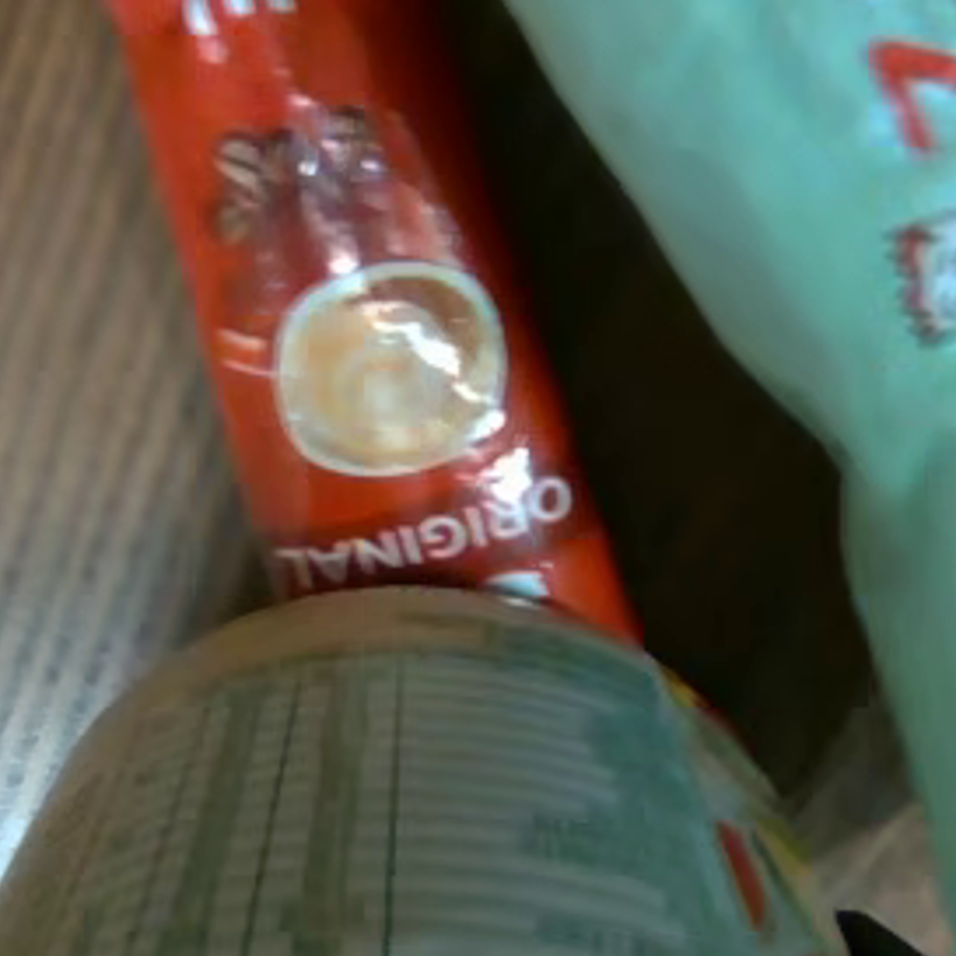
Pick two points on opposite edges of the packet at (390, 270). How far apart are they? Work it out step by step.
Physical size ≈ 2.4 cm
Opposite edges: (206, 330), (496, 237)
Apparent size = √((496 - 206)² + (330 - 237)²) = 305 px
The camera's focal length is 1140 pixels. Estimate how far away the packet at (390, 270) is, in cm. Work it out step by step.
Depth = focal length × physical size / apparent size = 1140 × 2.4 / 305 = 9.0 cm
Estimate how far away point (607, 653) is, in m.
0.086
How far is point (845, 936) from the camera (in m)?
0.085
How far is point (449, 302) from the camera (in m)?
0.088
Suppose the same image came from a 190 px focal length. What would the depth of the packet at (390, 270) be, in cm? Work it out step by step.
Depth = focal length × physical size / apparent size = 190 × 2.4 / 305 = 1.5 cm
